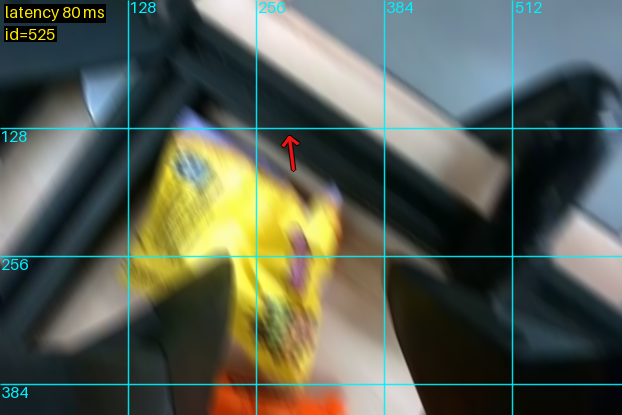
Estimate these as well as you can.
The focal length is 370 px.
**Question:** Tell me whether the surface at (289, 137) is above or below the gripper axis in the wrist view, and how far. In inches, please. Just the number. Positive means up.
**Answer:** 1.4

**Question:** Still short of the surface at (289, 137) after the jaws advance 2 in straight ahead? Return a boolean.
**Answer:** false

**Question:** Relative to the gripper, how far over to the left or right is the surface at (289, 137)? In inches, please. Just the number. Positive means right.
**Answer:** -0.3

